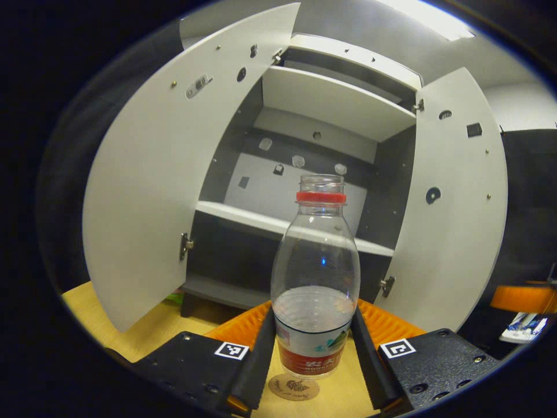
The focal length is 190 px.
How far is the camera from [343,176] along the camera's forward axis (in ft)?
2.039

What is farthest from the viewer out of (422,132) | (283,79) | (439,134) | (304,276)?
(283,79)

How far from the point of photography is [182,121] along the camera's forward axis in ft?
0.642

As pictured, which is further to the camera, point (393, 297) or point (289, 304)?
point (393, 297)

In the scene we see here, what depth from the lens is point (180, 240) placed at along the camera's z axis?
1.011ft

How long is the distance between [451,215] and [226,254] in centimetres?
63.0

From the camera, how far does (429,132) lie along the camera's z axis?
30.9cm

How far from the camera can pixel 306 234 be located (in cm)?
9.8

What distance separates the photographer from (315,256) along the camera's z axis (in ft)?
0.305

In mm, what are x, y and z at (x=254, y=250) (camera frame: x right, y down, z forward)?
(-83, 153, 596)

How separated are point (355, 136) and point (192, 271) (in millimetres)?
738

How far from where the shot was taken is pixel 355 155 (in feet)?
2.012

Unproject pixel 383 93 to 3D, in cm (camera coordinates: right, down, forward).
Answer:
(34.2, -47.8, 45.8)

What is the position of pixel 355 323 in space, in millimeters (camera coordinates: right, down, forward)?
(46, 85, 90)

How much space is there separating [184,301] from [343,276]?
0.530m

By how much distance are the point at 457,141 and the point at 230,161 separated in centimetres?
59.0

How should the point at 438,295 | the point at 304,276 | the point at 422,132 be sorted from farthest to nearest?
the point at 422,132, the point at 438,295, the point at 304,276

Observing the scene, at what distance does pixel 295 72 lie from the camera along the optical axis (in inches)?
14.47

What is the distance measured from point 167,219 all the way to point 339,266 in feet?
0.852

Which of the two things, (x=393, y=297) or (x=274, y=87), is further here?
(x=274, y=87)

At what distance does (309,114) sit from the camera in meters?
0.587

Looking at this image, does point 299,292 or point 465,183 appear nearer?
point 299,292

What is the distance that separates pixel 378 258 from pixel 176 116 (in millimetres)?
547
